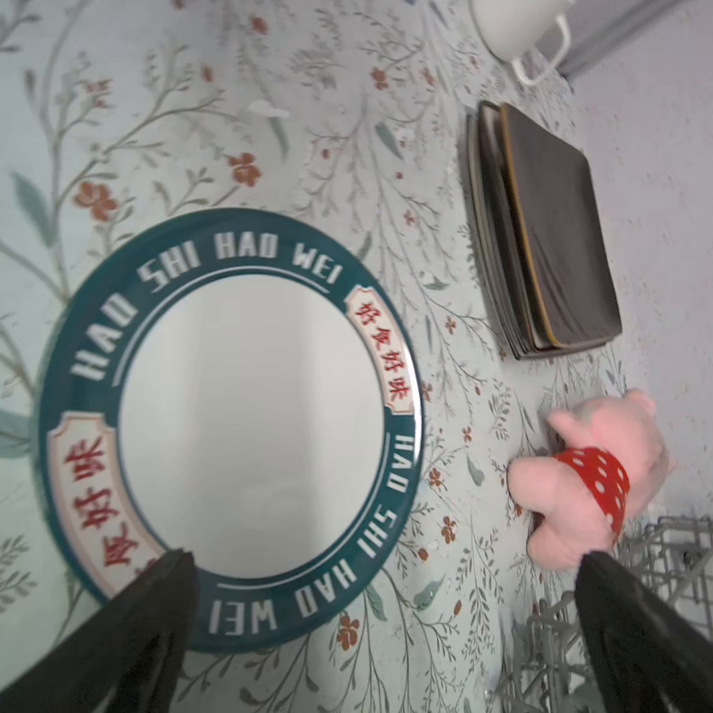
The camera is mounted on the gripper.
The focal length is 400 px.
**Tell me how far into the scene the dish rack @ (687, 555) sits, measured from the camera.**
55.4cm.

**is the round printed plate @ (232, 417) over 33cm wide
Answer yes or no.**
no

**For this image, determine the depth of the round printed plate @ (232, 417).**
The round printed plate @ (232, 417) sits about 18.8cm away.

